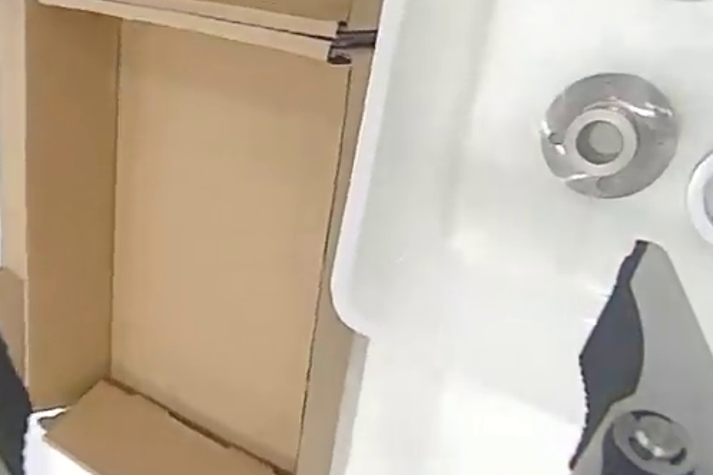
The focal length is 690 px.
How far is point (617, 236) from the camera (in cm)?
31.5
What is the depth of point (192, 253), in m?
0.47
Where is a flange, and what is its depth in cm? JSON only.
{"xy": [604, 140], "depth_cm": 29.2}
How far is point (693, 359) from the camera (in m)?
0.09
